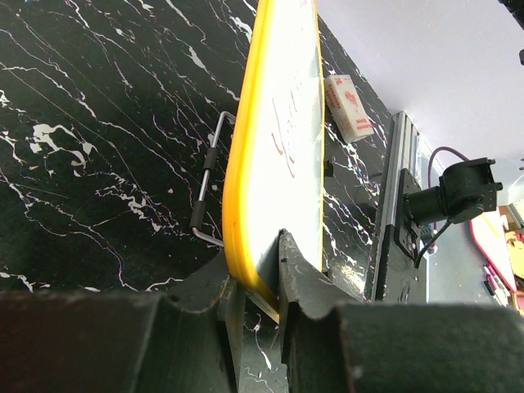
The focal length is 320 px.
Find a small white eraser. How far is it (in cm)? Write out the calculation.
Pixel: (342, 98)
Opposite edges: (332, 75), (360, 139)
Apparent size = √((360 - 332)² + (139 - 75)²) = 70 px
True size ≈ 11.9 cm
Depth = focal length × true size / apparent size = 320 × 11.9 / 70 = 54.4 cm
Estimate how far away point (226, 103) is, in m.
0.37
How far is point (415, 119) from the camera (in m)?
0.80
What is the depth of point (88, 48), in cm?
27.3
